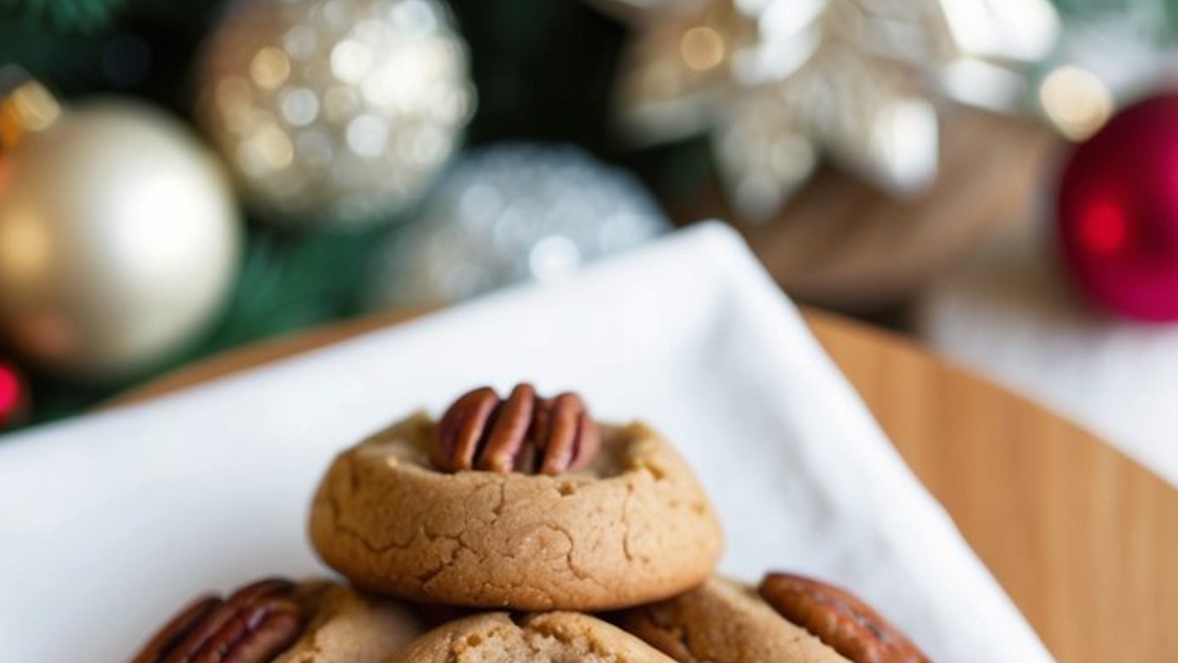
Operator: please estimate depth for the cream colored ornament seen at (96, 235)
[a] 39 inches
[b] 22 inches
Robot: b
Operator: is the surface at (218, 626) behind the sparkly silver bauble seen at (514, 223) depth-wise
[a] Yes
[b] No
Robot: b
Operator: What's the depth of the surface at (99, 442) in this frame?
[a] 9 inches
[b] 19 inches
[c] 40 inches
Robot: b
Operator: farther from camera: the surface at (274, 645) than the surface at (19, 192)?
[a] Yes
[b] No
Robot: b
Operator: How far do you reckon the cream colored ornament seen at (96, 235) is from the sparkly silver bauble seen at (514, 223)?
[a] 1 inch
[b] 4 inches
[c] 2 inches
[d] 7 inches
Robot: b
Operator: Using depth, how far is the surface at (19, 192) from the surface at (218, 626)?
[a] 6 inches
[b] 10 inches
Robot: a
